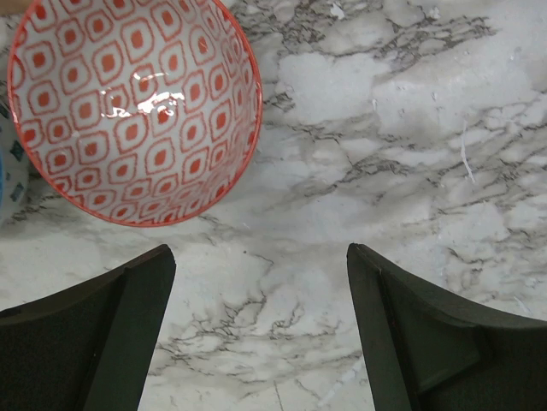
fingertip-to-red-patterned bowl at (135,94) lateral offset = Left: 0.075 metres.
TCP to the red-patterned bowl along tool axis = 0.097 metres.
